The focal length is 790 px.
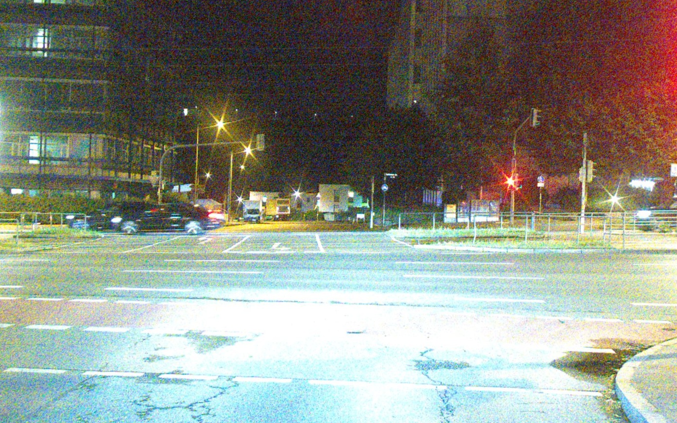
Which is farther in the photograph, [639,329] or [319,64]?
[319,64]

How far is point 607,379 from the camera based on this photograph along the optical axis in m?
7.39

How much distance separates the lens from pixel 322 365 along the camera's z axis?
304 inches

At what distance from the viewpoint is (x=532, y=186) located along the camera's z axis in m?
57.8

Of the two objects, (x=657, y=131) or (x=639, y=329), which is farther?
(x=657, y=131)

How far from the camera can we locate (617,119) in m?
50.6

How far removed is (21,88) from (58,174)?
261 inches

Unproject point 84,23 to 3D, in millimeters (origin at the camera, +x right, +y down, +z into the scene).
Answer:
(-18934, -13339, 59437)

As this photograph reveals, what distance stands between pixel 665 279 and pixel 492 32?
129 feet

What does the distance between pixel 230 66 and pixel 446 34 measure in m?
35.1

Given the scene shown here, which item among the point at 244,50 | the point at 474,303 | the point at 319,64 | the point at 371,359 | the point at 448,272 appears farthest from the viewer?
the point at 319,64

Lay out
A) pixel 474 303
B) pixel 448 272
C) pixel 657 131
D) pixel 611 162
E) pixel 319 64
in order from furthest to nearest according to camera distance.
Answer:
pixel 611 162, pixel 657 131, pixel 319 64, pixel 448 272, pixel 474 303

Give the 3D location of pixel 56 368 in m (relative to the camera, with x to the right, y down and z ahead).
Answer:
(-2.57, 1.36, 7.31)

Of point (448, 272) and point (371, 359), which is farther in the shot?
point (448, 272)

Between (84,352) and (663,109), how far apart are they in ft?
160

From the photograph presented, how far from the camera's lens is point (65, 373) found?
279 inches

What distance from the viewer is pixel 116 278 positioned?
51.9ft

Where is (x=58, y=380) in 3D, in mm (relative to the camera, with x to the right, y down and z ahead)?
(-2370, 1361, 6796)

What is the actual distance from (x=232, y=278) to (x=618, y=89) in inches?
1680

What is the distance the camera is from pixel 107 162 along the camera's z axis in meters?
58.8

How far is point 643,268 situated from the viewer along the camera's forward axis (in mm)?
18614

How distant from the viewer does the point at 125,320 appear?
1021 centimetres

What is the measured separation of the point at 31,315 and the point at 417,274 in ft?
29.0
